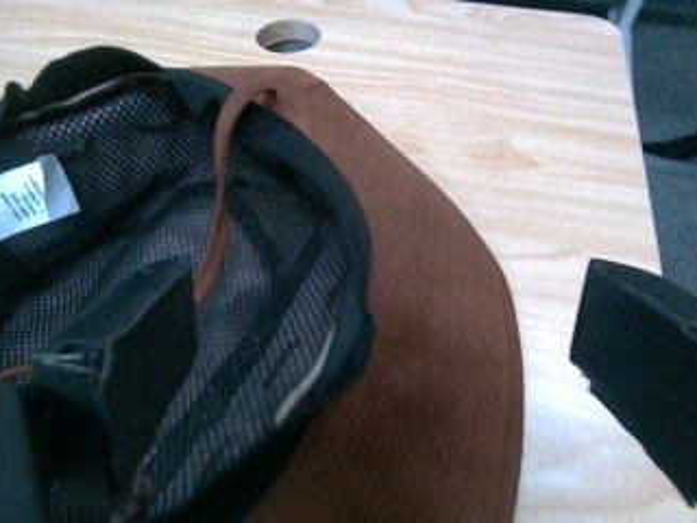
Do you have the brim in sight?
Answer: yep
